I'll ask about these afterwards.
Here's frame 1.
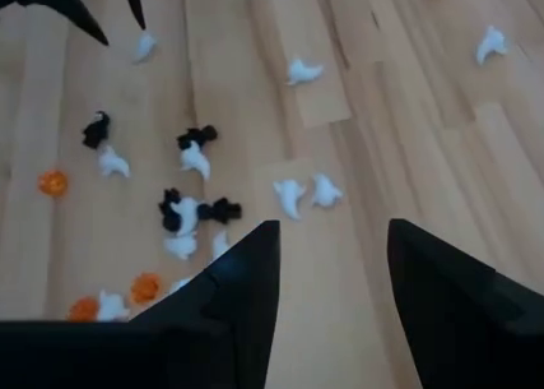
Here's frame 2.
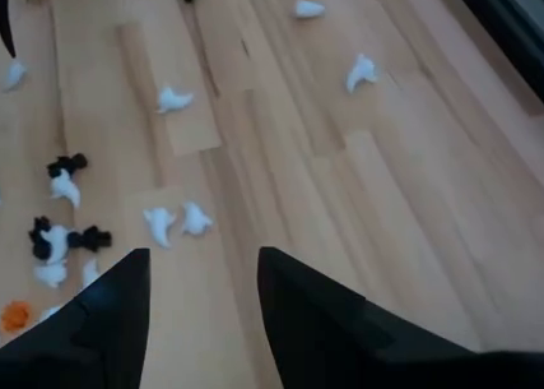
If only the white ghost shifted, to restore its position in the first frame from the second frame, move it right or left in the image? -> right
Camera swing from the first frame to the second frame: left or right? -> right
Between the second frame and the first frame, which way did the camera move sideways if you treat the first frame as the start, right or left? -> right
